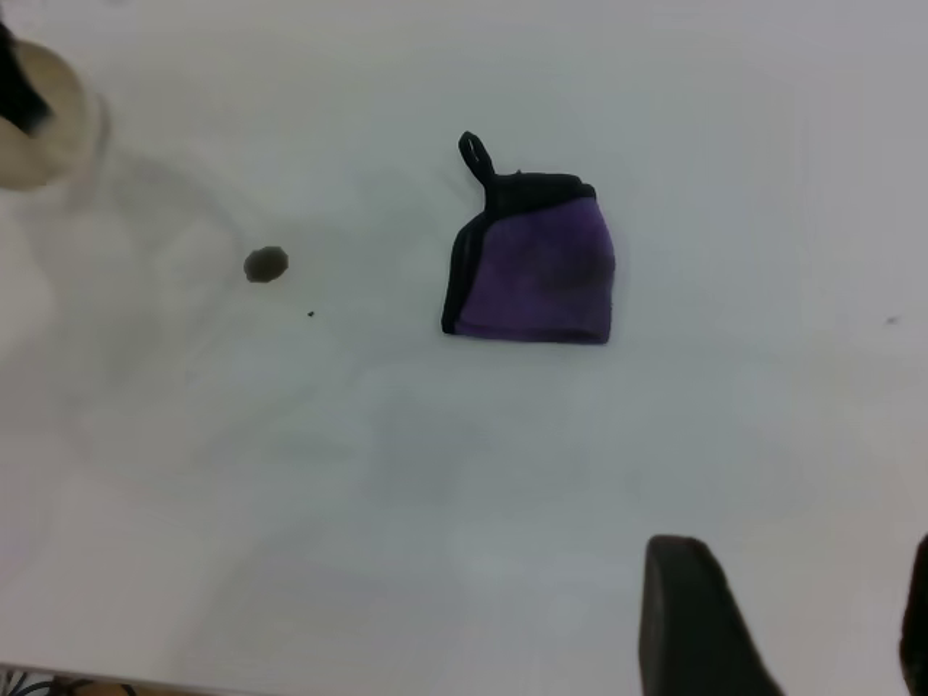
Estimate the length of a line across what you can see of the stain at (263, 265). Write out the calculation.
True span ≈ 3.2 cm
Endpoints: (244, 272), (288, 257)
Apparent span = sqrt((288 - 244)^2 + (272 - 257)^2) = 46 px
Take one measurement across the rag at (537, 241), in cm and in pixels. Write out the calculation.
True span ≈ 10.4 cm
Endpoints: (457, 234), (612, 249)
Apparent span = sqrt((612 - 457)^2 + (249 - 234)^2) = 156 px
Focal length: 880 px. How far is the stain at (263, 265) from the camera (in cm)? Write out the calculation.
Depth = focal length * true span / apparent span = 880 * 3.2 / 46 = 61.2 cm
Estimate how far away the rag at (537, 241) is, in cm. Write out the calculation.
Depth = focal length * true span / apparent span = 880 * 10.4 / 156 = 58.7 cm
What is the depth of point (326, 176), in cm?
65.5
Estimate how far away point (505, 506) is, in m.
0.51
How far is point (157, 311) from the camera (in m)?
0.60
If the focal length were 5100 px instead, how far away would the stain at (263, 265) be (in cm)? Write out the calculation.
Depth = focal length * true span / apparent span = 5100 * 3.2 / 46 = 354.8 cm
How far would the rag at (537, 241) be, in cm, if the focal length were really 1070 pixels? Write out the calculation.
Depth = focal length * true span / apparent span = 1070 * 10.4 / 156 = 71.3 cm
